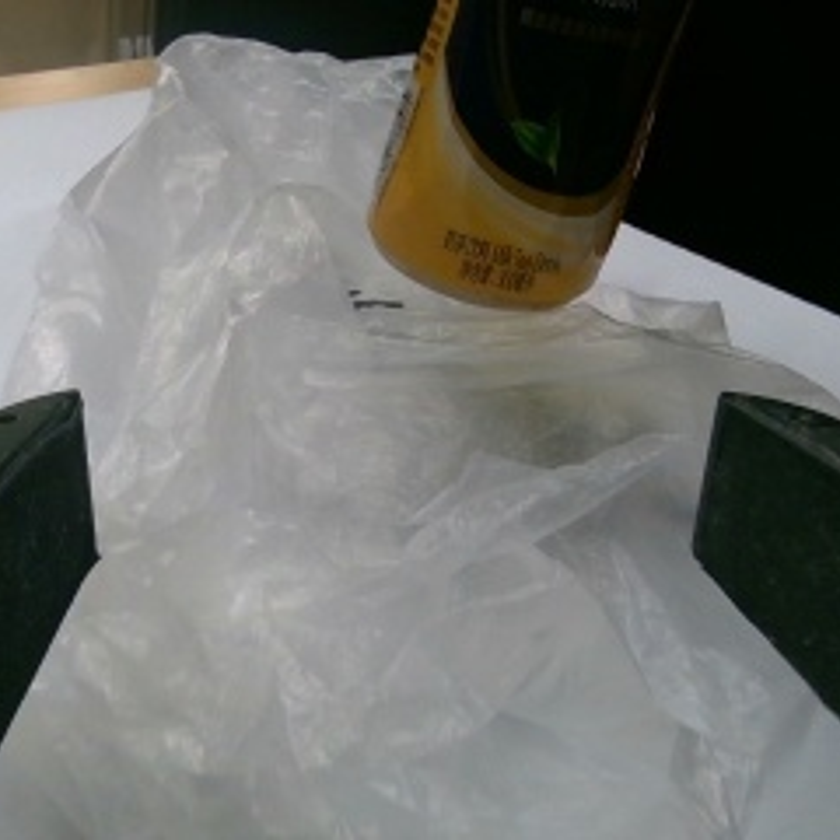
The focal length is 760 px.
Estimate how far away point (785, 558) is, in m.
0.09
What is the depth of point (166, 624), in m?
0.17
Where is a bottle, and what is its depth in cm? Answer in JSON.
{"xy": [526, 106], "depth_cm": 15.1}
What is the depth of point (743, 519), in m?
0.09
